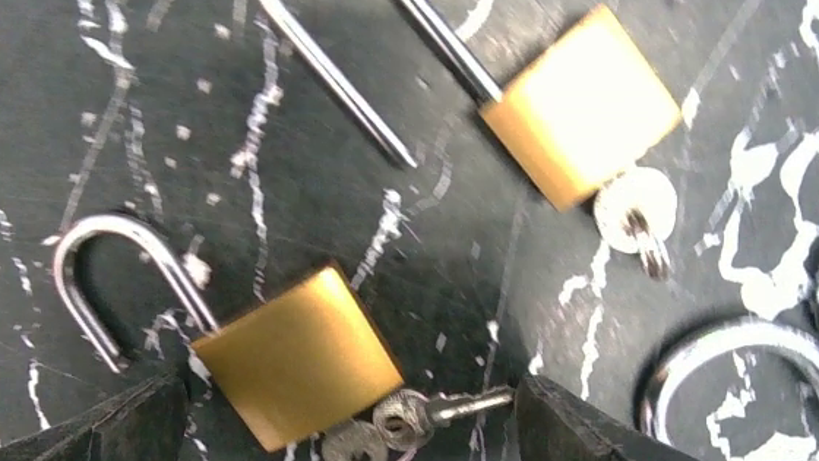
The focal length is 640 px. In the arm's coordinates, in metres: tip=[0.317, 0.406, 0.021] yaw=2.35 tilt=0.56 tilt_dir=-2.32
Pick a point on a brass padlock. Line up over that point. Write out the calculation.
Brass padlock: pixel (297, 354)
Where the gripper would land: (346, 388)
Error right in the image ≈ -0.010 m
Error up in the image ≈ 0.013 m
Image right, in the arm's axes = (cos(yaw), sin(yaw)) = (cos(2.35), sin(2.35)) = (-0.703, 0.711)
Image up, in the arm's axes = (-sin(yaw), cos(yaw)) = (-0.711, -0.703)
Move = error right × image right + error up × image up = -0.010 × (-0.703, 0.711) + 0.013 × (-0.711, -0.703) = (-0.002, -0.016) m
New position = tip + move = (0.317, 0.406) + (-0.002, -0.016) = (0.315, 0.390) m
Length of the move = √((-0.002)² + (-0.016)²) = 0.016 m
Lined up already (within 0.02 m)? 0.016 < 0.02, so yes
